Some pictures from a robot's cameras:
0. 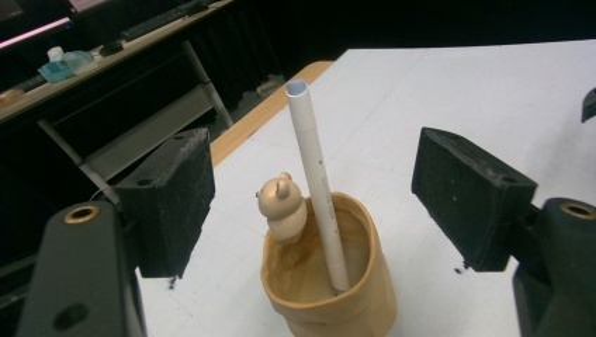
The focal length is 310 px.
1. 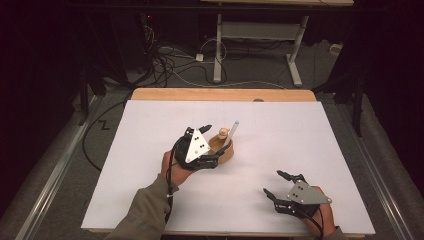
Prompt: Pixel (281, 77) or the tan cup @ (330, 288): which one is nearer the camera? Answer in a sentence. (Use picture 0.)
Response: That would be the tan cup @ (330, 288).

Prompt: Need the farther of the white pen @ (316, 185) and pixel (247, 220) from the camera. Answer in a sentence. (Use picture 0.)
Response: It's pixel (247, 220).

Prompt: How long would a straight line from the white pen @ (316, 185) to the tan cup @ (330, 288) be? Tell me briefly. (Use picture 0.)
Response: Close to 0.091 m.

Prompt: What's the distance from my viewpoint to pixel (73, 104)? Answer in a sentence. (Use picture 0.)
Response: Its depth is about 1.327 m.

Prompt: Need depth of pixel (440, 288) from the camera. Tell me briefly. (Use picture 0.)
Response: 0.206 m or so.

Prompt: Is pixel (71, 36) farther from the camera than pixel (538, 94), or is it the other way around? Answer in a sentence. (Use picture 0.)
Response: Pixel (71, 36) is farther.

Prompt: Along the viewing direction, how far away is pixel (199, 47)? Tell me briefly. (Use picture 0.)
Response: Somewhere near 1.898 m.

